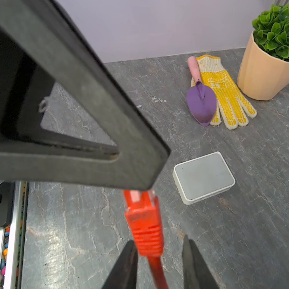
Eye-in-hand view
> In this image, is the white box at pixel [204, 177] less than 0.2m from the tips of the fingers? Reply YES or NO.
NO
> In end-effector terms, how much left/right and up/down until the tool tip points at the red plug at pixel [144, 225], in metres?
Left: 0.005m, up: 0.026m
